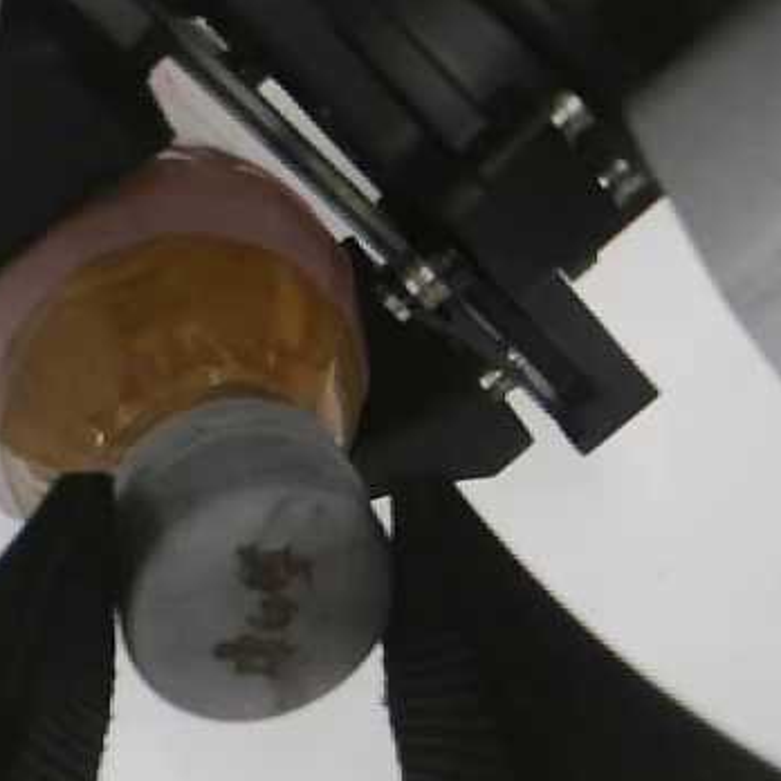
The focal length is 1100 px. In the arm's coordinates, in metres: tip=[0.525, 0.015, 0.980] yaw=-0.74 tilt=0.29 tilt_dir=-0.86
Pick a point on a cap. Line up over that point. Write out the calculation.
Cap: pixel (256, 589)
Going straight down, the gripper lands at: (257, 564)
Error right in the image ≈ -0.005 m
Error up in the image ≈ 0.008 m, after correcting for the viewing angle (in raw pixels, the point is below the landing spot)
Image right, in the arm's axes = (cos(yaw), sin(yaw)) = (cos(-0.74), sin(-0.74)) = (0.738, -0.674)
Image up, in the arm's axes = (-sin(yaw), cos(yaw)) = (0.674, 0.738)
Move = error right × image right + error up × image up = -0.005 × (0.738, -0.674) + 0.008 × (0.674, 0.738) = (0.002, 0.009) m
Target = tip + move = (0.525, 0.015) + (0.002, 0.009) = (0.527, 0.024) m
Distance to move = √(0.002² + 0.009²) = 0.009 m
Lined up already (within 0.02 m)? 0.009 < 0.02, so yes
